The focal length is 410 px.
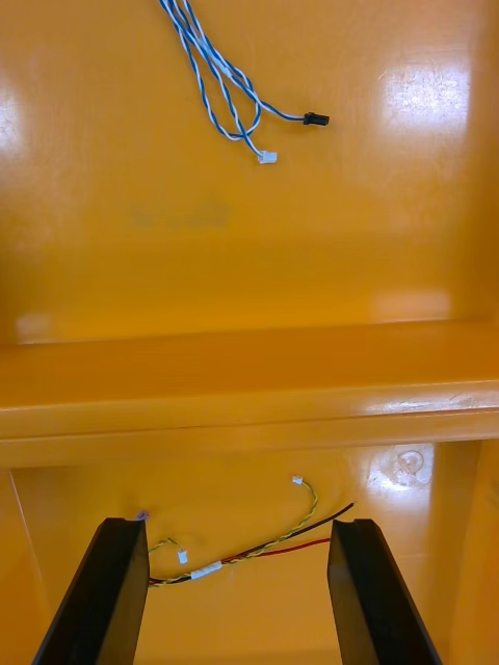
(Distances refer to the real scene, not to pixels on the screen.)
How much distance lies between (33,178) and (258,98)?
0.116 m

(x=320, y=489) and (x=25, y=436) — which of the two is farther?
(x=320, y=489)

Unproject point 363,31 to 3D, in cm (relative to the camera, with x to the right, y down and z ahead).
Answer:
(5.6, -13.7, 18.5)

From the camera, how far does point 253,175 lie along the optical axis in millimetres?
204

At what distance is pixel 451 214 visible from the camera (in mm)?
213

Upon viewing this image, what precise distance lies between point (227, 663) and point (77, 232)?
0.342 metres

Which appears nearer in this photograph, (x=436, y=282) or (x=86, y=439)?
(x=86, y=439)

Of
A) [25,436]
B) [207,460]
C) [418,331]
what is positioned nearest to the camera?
[25,436]

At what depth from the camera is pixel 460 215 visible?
0.701ft

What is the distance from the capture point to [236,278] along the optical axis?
0.221m

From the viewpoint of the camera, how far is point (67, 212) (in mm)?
207

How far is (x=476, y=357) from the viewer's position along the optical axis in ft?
0.617

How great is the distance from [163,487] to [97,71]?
0.236 metres

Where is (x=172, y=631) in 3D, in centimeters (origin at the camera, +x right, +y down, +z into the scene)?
(-5.2, 22.8, 30.9)

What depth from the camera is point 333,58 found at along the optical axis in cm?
18.8

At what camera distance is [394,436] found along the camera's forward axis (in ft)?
0.586

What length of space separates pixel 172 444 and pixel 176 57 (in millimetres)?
175

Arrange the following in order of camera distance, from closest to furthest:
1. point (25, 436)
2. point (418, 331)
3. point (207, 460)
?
1. point (25, 436)
2. point (418, 331)
3. point (207, 460)

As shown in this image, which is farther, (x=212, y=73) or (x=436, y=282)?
(x=436, y=282)

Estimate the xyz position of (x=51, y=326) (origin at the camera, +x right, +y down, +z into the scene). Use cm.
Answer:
(-10.5, -0.3, 22.7)

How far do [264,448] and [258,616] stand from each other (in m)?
0.208

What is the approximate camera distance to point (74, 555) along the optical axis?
0.927ft

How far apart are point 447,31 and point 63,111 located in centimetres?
18.2
